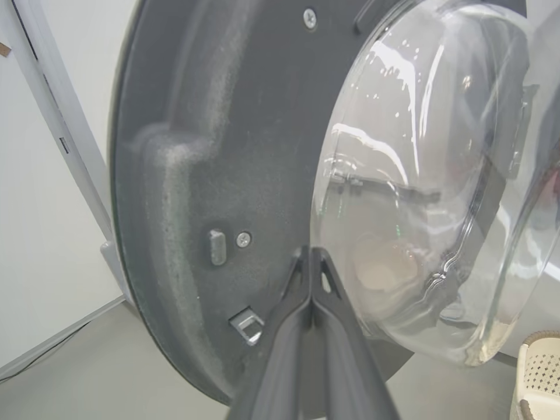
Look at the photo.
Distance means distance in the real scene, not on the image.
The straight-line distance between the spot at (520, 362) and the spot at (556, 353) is 5.7 cm.
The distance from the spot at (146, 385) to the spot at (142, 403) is 3.4 cm.
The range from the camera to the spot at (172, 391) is 52.0 cm.
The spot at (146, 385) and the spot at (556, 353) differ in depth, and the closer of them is the spot at (556, 353).
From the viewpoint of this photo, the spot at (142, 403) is 50.7 cm away.
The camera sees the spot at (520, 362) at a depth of 41.9 cm.
